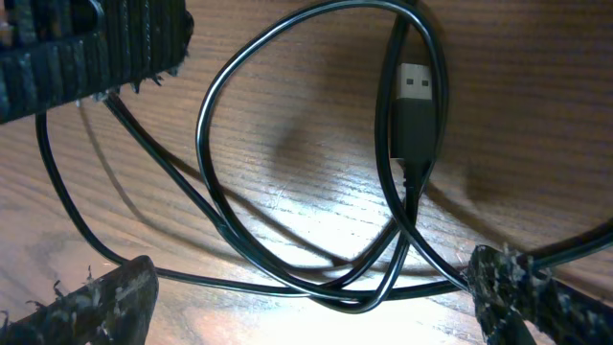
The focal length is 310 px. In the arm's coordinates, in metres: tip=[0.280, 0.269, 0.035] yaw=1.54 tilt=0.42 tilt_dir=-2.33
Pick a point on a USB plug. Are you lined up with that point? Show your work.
USB plug: pixel (414, 100)
Spot straight below the gripper: (336, 236)
Gap right in the picture ≈ 0.029 m
Gap up in the picture ≈ 0.058 m
Picture right, in the arm's axes = (cos(yaw), sin(yaw)) = (cos(1.54), sin(1.54)) = (0.031, 1.000)
Picture up, in the arm's axes = (-sin(yaw), cos(yaw)) = (-1.000, 0.031)
Move = gap right × picture right + gap up × picture up = 0.029 × (0.031, 1.000) + 0.058 × (-1.000, 0.031) = (-0.057, 0.031) m
Target = tip + move = (0.280, 0.269) + (-0.057, 0.031) = (0.223, 0.300) m
Length of the move = √((-0.057)² + 0.031²) = 0.065 m
Lined up (within 0.02 m)? 0.065 ≥ 0.02, so no
